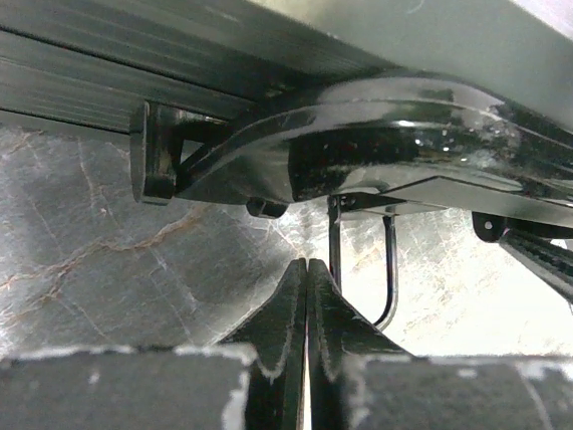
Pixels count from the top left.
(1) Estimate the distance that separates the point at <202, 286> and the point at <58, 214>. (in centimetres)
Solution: Close to 4.6 cm.
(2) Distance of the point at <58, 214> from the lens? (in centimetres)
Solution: Looks like 12.0 cm.
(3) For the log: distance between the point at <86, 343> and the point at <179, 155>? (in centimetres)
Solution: My estimate is 6.7 cm.
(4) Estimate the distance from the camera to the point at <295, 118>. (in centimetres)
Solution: Looks like 6.6 cm.
